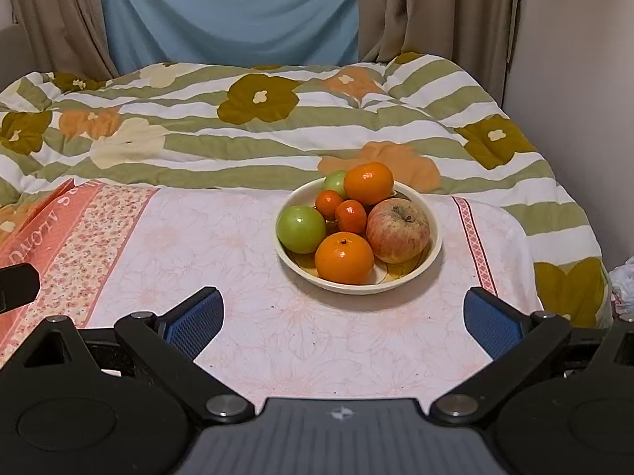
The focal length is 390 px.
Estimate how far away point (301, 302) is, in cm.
40.7
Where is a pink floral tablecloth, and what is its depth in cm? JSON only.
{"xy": [240, 285], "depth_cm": 42.3}
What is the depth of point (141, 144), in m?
0.99
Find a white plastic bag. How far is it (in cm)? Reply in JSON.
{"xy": [632, 278], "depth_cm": 73.2}
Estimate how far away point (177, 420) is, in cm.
5.0
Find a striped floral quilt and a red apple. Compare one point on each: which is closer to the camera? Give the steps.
Striped floral quilt: at (256, 128), depth: about 104.3 cm
Red apple: at (398, 230), depth: about 40.5 cm
Comparison: 40.5 < 104.3
Closer: red apple
